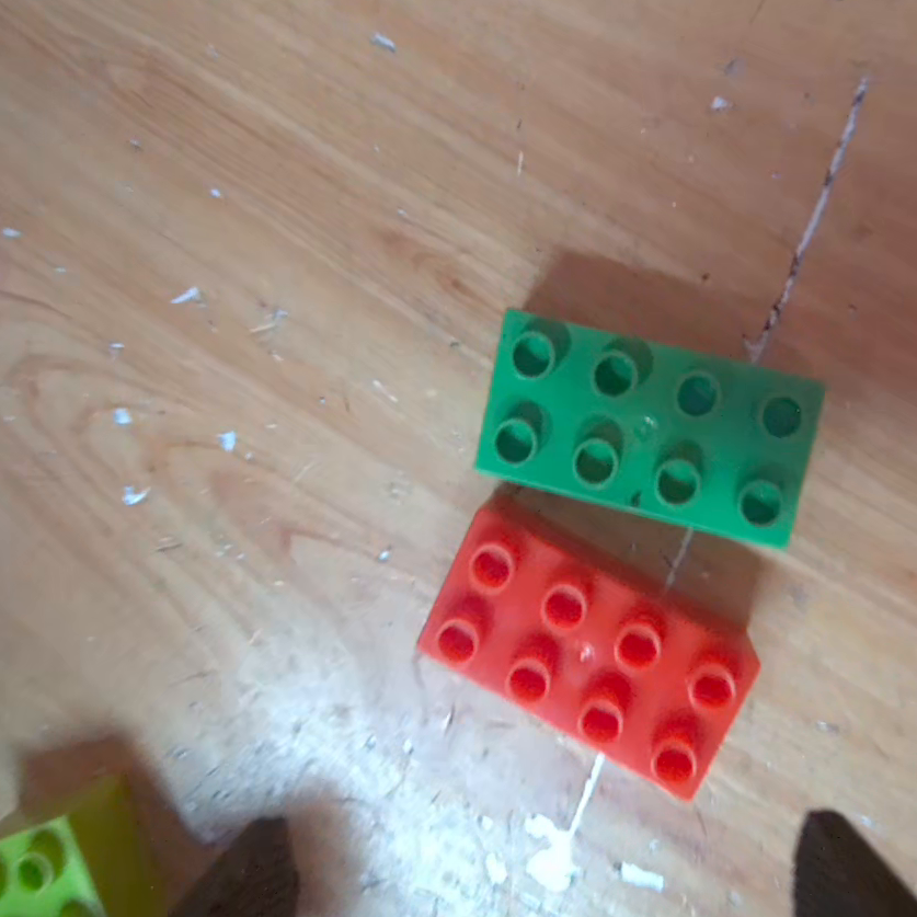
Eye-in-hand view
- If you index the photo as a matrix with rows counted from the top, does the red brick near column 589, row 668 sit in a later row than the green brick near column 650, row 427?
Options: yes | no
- yes
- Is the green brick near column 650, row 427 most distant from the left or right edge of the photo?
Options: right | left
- left
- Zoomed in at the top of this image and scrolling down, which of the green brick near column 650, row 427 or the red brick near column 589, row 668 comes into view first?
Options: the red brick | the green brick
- the green brick
